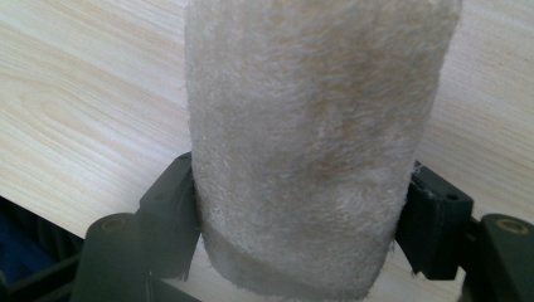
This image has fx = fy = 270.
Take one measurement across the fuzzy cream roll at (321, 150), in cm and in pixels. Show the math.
Physical size ≈ 5.3 cm
Edge pixels: (193, 150), (414, 150)
Size in the image = 414 − 193 = 221 px
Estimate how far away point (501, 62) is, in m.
0.110
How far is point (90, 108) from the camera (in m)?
0.148
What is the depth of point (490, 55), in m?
0.110
